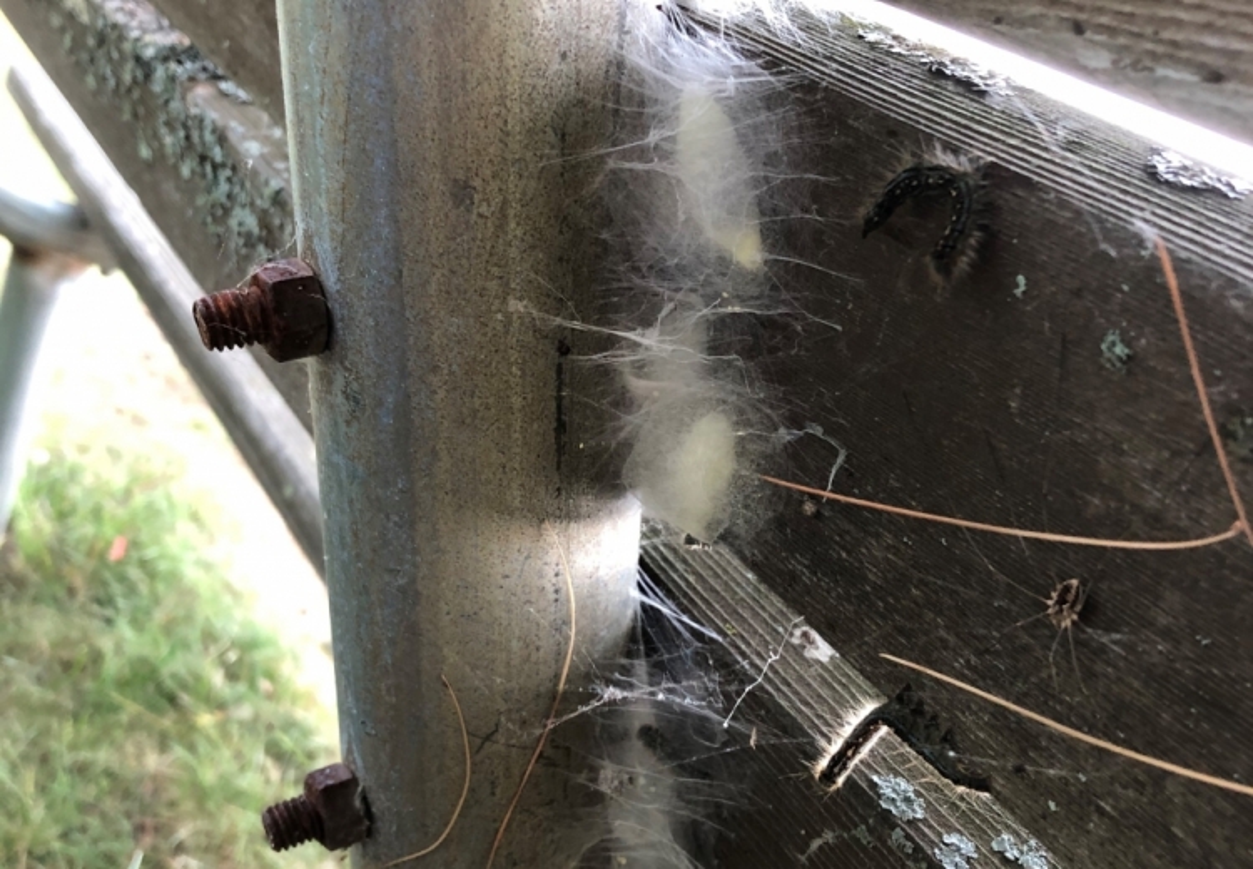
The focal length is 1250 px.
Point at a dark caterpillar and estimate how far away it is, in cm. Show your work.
Pixel: (911, 736)
Edges: (847, 737), (986, 776)
Span in pixels = sqrt((986 - 847)^2 + (776 - 737)^2) = 144 px
Physical span: about 2.1 cm
Distance from the camera = focal length * physical span / span in pixels = 1250 * 2.1 / 144 = 18.2 cm
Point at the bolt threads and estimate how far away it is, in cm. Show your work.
Pixel: (233, 318)
Edges: (196, 321), (269, 318)
Span in pixels = sqrt((269 - 196)^2 + (321 - 318)^2) = 73 px
Physical span: about 1.1 cm
Distance from the camera = focal length * physical span / span in pixels = 1250 * 1.1 / 73 = 18.8 cm
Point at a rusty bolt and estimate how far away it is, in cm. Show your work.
Pixel: (268, 313)
Edges: (196, 321), (324, 306)
Span in pixels = sqrt((324 - 196)^2 + (321 - 306)^2) = 129 px
Physical span: about 2.0 cm
Distance from the camera = focal length * physical span / span in pixels = 1250 * 2.0 / 129 = 19.4 cm
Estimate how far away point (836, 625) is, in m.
0.190
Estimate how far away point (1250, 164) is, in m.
0.149
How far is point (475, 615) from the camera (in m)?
0.218
